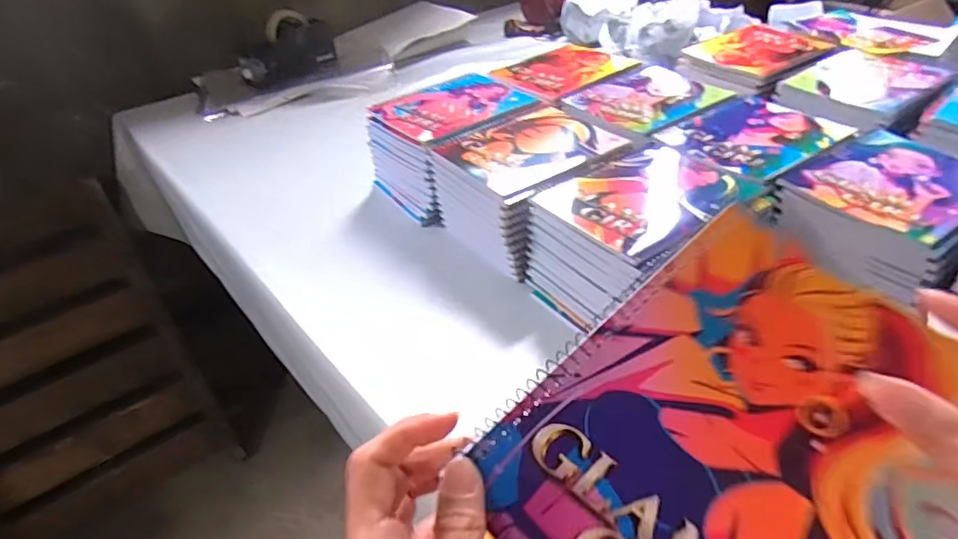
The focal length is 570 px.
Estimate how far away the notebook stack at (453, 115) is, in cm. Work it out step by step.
Endpoints: (519, 89), (413, 219)
Real span: about 24.0 cm
Span in the image = sqrt((519 - 413)^2 + (219 - 89)^2) = 168 px
Distance = focal length * real span / span in the image = 570 * 24.0 / 168 = 81.4 cm
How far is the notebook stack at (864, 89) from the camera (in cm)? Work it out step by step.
Endpoints: (774, 97), (954, 73)
Real span: about 25.6 cm
Span in the image = sqrt((954 - 774)^2 + (97 - 73)^2) = 182 px
Distance = focal length * real span / span in the image = 570 * 25.6 / 182 = 80.2 cm
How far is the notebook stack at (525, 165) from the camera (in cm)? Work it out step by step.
Endpoints: (562, 110), (457, 240)
Real span: about 20.9 cm
Span in the image = sqrt((562 - 457)^2 + (240 - 110)^2) = 167 px
Distance = focal length * real span / span in the image = 570 * 20.9 / 167 = 71.3 cm
